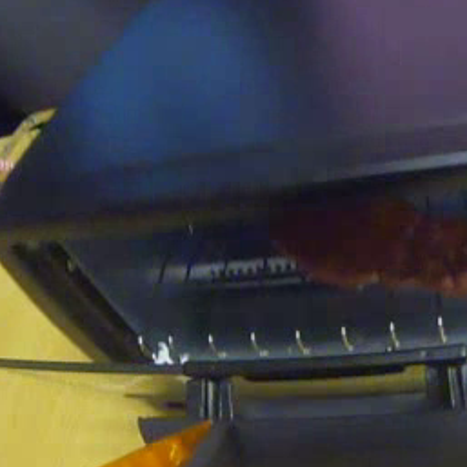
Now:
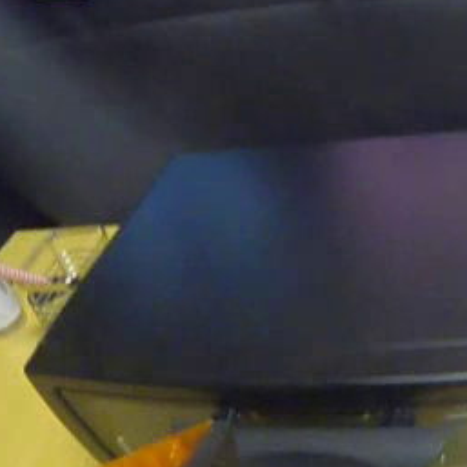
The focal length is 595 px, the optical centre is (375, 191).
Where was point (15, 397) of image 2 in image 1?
[0, 308]
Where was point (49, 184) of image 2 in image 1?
[25, 81]
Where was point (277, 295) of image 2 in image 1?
[268, 95]
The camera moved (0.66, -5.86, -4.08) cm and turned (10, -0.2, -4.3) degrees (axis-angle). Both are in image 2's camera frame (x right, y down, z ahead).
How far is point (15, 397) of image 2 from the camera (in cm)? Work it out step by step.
In image 1: (0, 308)
Lens distortion: too large to triangulate
Depth by eye ≈ 44.0 cm
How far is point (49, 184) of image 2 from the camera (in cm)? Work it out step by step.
In image 1: (25, 81)
Lens distortion: too large to triangulate
Depth by eye ≈ 73.8 cm
